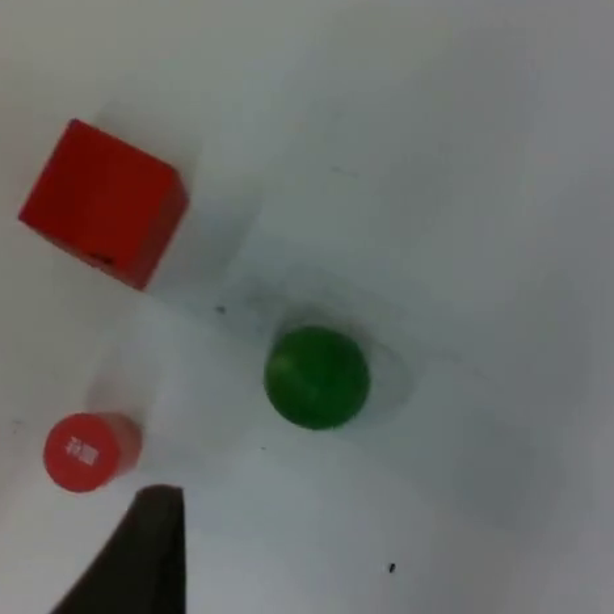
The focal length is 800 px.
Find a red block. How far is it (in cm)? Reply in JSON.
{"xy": [109, 202], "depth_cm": 31.7}
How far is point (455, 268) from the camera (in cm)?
35.7
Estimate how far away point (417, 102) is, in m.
0.369
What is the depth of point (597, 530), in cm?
33.8
